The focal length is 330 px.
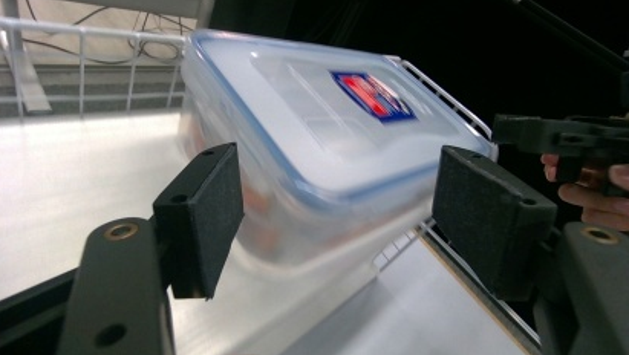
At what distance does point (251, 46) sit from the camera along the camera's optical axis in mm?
188

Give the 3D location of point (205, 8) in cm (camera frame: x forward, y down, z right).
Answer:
(171.6, -88.4, -56.7)

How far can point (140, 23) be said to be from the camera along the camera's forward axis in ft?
6.322

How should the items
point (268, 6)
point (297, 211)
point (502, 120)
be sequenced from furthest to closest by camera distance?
point (268, 6) > point (502, 120) > point (297, 211)

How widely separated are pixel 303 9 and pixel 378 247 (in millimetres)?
1604

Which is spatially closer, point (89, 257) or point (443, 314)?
point (89, 257)

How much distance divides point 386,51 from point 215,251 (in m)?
1.402

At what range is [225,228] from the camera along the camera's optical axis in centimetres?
9.5

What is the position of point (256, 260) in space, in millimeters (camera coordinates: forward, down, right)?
(168, 42, -29)

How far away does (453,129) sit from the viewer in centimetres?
23.5

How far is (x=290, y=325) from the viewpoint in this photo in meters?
0.353

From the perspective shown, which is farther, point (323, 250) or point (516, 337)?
point (516, 337)

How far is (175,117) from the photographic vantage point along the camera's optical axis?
220mm

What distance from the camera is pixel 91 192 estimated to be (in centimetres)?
15.8

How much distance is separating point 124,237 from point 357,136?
0.398 feet

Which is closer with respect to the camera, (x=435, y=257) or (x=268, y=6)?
(x=435, y=257)

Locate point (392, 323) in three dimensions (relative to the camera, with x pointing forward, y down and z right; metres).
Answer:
(0.430, 0.190, 0.102)

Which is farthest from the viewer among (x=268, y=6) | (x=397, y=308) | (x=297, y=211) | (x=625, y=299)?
(x=268, y=6)

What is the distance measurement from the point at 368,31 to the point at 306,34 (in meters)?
0.349

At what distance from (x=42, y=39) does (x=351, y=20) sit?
54.98 inches

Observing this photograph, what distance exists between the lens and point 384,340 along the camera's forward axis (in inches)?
16.02

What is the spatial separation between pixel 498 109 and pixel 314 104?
1108mm

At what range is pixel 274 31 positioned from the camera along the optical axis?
170.5 centimetres
